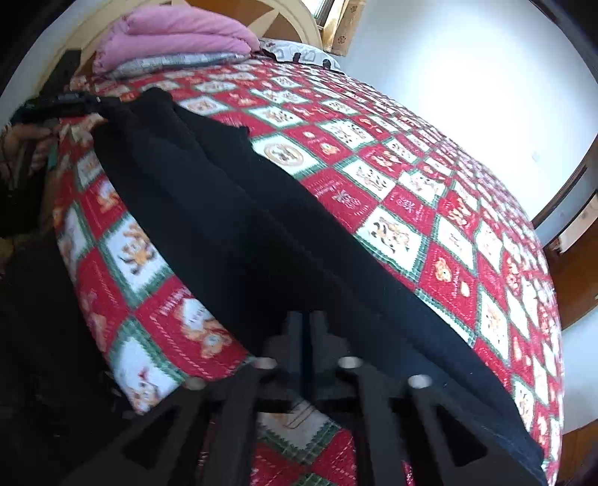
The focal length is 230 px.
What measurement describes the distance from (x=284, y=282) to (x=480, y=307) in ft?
0.831

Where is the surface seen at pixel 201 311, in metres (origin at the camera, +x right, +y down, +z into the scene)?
(-0.073, 0.039, 0.153)

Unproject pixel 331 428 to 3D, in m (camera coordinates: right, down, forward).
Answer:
(0.021, 0.120, 0.128)

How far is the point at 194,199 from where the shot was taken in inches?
6.88

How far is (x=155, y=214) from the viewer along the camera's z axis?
17.7 centimetres

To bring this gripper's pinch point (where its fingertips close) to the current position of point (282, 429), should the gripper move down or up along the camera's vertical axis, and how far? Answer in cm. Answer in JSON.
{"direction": "down", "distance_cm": 8.1}

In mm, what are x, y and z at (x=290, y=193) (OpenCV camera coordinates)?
(-10, -60, 211)

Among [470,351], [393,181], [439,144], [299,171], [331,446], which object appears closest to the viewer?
[331,446]

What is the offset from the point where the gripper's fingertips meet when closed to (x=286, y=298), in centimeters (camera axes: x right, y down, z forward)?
(-1.0, -1.0, 1.9)

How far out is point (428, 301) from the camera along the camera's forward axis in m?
0.203

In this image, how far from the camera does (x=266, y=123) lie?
313mm

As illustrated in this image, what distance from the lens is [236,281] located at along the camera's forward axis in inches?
6.13

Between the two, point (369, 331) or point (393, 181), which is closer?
point (369, 331)

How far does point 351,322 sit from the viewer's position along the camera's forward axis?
0.480ft

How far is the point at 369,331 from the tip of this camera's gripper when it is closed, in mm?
50

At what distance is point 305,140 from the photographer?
31.6 cm

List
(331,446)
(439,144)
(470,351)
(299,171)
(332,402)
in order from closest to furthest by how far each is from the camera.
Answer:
(332,402) < (331,446) < (470,351) < (299,171) < (439,144)

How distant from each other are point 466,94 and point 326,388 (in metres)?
2.432

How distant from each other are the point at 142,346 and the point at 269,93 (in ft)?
1.762

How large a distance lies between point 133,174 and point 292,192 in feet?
0.588

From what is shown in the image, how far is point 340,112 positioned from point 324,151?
0.841ft

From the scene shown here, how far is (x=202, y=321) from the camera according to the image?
0.150 m

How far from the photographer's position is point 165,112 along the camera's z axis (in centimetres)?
23.2

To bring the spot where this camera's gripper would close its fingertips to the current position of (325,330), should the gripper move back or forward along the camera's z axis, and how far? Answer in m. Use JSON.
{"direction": "back", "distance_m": 0.031}

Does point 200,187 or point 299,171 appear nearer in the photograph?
point 200,187

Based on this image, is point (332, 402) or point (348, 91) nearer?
point (332, 402)

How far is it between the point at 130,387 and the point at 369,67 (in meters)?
2.599
